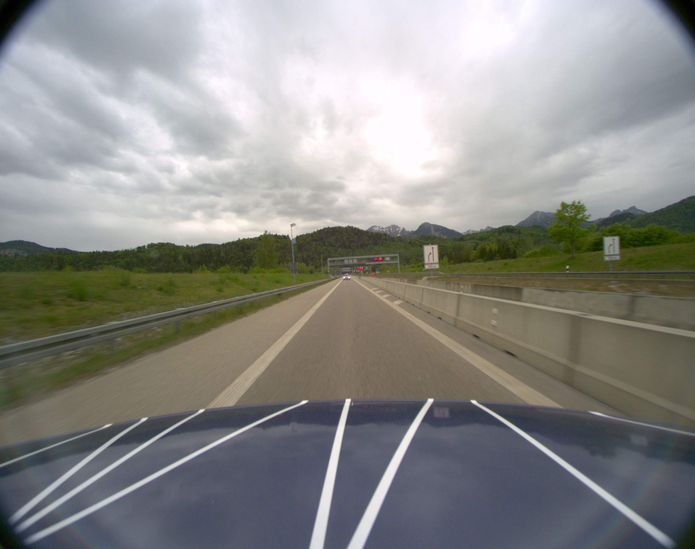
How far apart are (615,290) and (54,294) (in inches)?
764

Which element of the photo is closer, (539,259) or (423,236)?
(423,236)

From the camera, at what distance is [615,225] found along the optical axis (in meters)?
29.8

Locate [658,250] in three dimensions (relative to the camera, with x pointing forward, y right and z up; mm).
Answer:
(21876, 27763, 2394)

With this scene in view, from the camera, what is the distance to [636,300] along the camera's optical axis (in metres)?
5.94

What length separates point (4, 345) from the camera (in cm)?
608

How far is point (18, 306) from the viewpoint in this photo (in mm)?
7917

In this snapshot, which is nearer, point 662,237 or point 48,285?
point 48,285

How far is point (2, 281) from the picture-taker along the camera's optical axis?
9.04 metres

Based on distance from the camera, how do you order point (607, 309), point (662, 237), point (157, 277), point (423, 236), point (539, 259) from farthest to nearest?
point (539, 259)
point (662, 237)
point (423, 236)
point (157, 277)
point (607, 309)

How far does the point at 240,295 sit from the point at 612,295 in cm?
2052

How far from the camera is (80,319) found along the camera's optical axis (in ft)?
27.2

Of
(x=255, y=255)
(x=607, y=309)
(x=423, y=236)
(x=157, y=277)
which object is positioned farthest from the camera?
(x=255, y=255)

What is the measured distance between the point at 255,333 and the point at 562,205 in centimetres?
3741

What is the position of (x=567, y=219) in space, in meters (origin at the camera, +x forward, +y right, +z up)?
(28.87, 25.89, 6.77)

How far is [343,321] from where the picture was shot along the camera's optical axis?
864cm

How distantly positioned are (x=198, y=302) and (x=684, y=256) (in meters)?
35.7

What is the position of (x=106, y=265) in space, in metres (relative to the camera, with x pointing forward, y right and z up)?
(19.54, -19.36, 0.91)

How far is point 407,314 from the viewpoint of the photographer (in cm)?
973

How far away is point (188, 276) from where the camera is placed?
19855 millimetres

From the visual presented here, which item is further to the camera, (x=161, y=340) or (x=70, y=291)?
(x=70, y=291)

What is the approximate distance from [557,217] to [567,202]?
2.29m

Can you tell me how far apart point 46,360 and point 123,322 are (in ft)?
21.1
